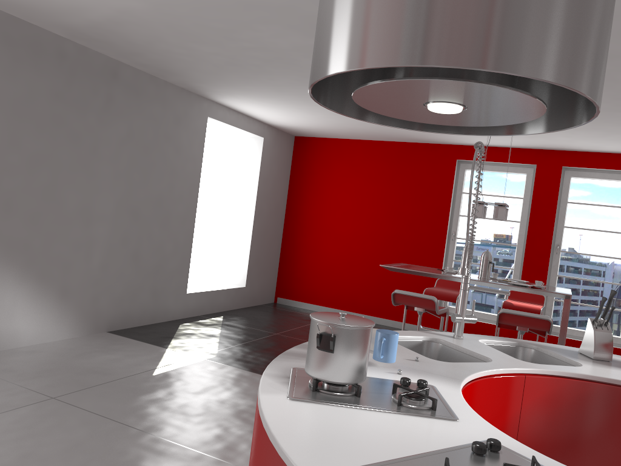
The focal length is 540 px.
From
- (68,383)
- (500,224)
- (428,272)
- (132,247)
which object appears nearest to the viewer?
(68,383)

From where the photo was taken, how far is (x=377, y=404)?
4.73 feet

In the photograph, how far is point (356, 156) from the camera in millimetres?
7865

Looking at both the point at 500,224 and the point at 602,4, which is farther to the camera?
the point at 500,224

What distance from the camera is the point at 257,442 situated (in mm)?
1313

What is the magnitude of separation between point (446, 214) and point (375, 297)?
154cm

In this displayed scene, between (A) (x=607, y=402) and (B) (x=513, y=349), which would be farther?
(B) (x=513, y=349)

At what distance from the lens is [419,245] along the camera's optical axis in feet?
24.4

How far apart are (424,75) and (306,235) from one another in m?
7.06

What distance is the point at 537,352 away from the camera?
261 cm

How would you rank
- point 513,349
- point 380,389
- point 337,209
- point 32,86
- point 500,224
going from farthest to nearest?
point 337,209, point 500,224, point 32,86, point 513,349, point 380,389

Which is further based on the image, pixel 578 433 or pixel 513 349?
pixel 513 349

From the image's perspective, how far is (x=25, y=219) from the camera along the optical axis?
14.3 ft

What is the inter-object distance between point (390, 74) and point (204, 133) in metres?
5.36

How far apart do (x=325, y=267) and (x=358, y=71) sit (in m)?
6.59

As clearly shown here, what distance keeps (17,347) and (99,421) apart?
169 centimetres

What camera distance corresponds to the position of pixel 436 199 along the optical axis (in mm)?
7345

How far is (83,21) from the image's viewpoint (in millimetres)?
3996

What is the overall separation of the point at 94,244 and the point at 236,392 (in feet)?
6.83

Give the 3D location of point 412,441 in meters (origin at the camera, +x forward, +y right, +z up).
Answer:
(1.23, 0.23, -0.48)

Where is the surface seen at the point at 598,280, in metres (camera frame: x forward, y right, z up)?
(6.59, 3.54, -0.58)

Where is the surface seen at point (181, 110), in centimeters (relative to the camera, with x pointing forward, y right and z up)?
(590, -141, 134)

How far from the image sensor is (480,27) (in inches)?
36.9
